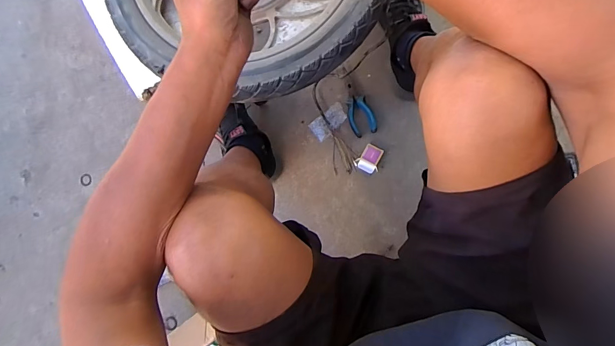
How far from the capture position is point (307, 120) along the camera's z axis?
2.558 feet

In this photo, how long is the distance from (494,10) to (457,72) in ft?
0.164

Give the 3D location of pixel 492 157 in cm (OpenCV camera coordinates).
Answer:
(14.8, -1.2, 27.7)

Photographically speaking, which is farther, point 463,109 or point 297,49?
point 297,49

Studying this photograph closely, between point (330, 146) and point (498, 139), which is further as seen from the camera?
point (330, 146)

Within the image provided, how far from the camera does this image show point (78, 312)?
0.908 feet

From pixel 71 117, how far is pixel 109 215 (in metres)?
0.760

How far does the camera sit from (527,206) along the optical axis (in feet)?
0.970

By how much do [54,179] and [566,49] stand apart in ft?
3.394

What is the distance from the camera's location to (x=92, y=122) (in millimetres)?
865

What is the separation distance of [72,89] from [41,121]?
0.376ft

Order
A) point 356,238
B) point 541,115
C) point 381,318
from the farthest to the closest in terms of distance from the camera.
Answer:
1. point 356,238
2. point 381,318
3. point 541,115

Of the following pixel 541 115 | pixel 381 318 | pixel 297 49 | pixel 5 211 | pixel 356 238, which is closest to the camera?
pixel 541 115

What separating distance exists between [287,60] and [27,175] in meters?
0.828

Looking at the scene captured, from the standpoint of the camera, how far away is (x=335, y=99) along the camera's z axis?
780 mm

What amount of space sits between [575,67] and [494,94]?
0.168ft

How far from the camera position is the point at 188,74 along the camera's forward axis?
0.939ft

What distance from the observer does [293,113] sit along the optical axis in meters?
0.783

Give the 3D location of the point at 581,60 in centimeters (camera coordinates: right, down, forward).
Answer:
(18.8, -7.7, 23.6)

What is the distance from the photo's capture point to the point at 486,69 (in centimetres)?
27.0

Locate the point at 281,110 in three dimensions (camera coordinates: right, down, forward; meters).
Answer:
(-0.058, -0.141, 0.786)

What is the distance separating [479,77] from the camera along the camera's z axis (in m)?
0.273
